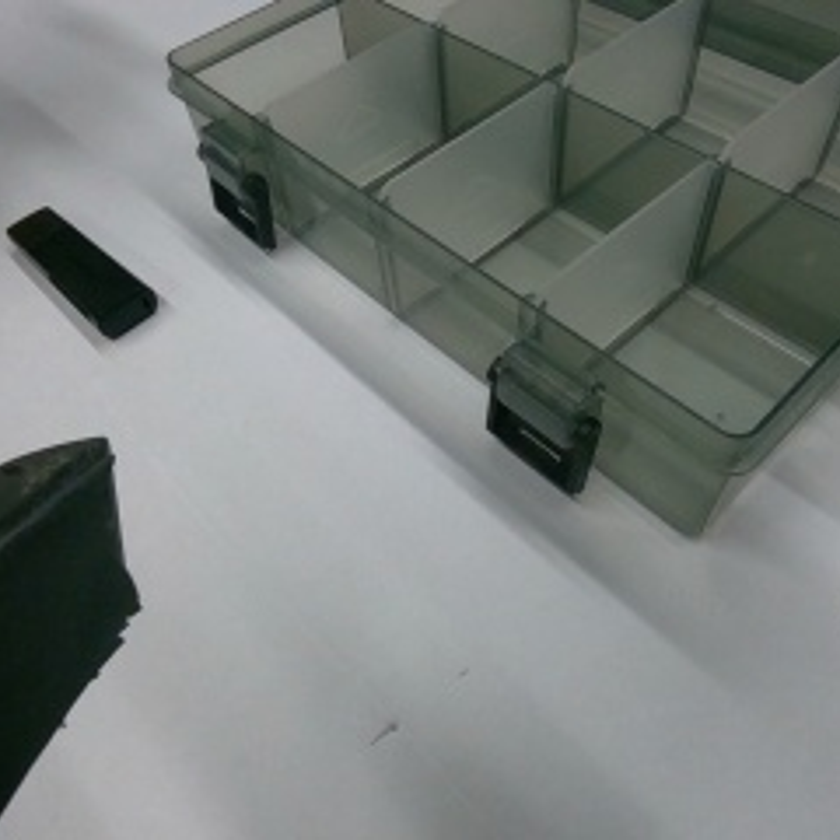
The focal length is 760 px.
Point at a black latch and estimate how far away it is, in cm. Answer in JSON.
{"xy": [544, 400], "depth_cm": 15.3}
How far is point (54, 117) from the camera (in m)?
0.281
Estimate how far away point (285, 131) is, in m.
0.206
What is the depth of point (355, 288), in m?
0.216
